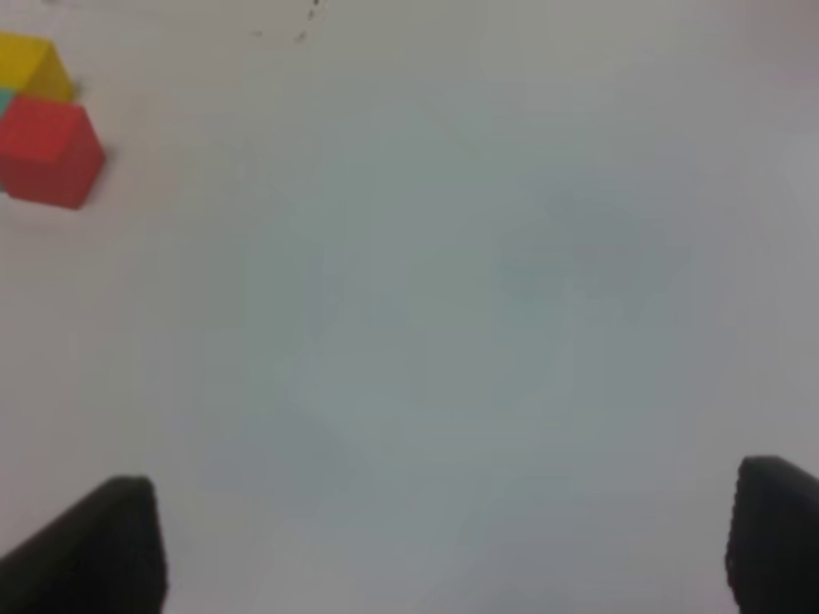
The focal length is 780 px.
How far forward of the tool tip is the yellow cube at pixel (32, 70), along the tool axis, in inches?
10.8 inches.
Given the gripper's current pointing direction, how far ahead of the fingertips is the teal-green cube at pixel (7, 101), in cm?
25.7 centimeters.
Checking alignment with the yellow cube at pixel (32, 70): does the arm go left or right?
Left.
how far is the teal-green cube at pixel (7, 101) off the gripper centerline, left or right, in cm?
Left by 17.1 centimeters.
